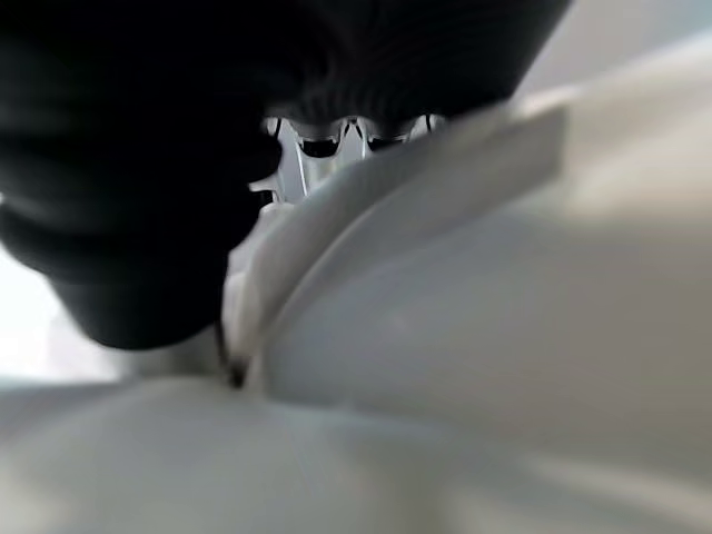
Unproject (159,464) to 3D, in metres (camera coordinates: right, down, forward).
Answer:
(-0.042, 0.042, 0.083)

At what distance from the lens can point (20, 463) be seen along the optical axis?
0.081m

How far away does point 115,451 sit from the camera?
85 millimetres

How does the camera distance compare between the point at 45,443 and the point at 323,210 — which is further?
the point at 323,210

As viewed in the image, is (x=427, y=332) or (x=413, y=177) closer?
(x=427, y=332)

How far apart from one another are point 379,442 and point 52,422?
8.7cm

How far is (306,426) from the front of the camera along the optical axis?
9.2cm

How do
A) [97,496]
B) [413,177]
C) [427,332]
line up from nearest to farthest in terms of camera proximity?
[97,496] < [427,332] < [413,177]

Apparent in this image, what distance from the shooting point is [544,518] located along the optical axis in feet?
0.240

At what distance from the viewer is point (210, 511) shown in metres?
0.073

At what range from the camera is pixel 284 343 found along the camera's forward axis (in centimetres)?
11.1

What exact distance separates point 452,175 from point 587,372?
72 mm

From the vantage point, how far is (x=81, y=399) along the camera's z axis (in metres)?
0.100

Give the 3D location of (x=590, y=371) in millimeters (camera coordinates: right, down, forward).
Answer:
(63, 22, 88)

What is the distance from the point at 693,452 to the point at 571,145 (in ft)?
0.295

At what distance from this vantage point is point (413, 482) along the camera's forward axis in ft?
0.211

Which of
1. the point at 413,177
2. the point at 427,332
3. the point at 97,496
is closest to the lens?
the point at 97,496

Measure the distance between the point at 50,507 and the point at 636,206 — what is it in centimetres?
16.5

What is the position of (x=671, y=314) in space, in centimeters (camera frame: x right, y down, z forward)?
(8.4, 0.8, 8.8)

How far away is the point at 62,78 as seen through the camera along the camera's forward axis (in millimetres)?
61

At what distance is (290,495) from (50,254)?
8.1 centimetres

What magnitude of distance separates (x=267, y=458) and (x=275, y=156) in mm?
80

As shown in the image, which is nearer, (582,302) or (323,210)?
(582,302)
